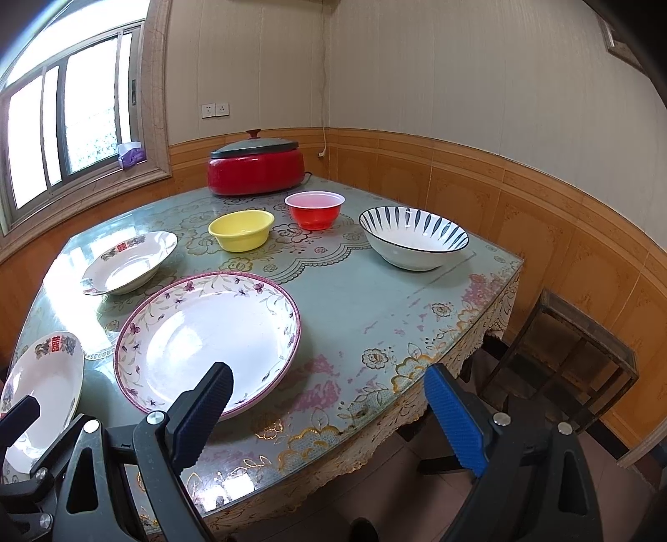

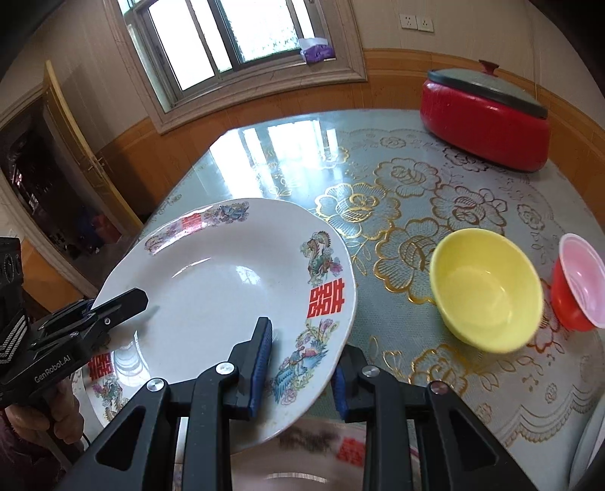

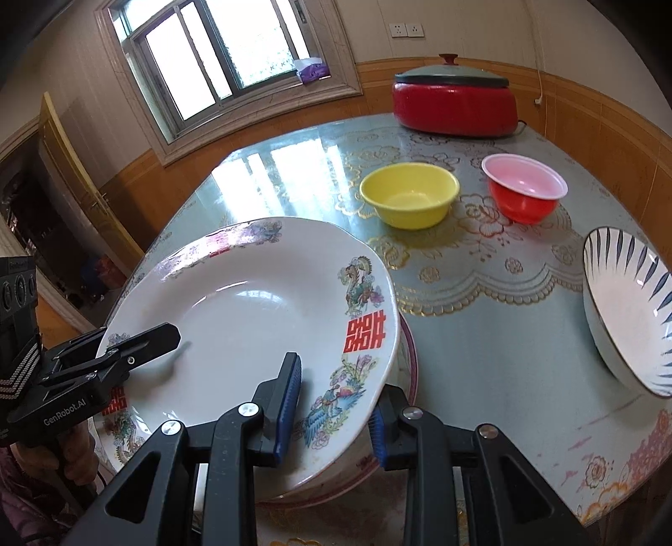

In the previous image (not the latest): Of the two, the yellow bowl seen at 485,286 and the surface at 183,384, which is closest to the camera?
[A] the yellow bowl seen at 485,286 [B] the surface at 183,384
B
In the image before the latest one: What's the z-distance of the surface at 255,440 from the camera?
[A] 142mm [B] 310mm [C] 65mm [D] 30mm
C
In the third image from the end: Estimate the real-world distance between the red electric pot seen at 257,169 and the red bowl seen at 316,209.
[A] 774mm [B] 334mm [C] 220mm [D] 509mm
B
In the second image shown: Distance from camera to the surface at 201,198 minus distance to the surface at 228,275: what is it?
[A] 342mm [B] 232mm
B
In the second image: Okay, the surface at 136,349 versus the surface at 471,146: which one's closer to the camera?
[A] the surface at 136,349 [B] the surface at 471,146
A
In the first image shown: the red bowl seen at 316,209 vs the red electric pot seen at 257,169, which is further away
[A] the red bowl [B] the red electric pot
B
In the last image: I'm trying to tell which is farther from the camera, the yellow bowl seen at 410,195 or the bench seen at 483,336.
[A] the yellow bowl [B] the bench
A
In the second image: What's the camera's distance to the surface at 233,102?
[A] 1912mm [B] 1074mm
B
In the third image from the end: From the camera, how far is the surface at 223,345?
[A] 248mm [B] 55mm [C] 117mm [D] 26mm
A
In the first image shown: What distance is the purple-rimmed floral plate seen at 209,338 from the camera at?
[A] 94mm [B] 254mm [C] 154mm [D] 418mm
B
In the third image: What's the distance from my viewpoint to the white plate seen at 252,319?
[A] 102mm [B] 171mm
B
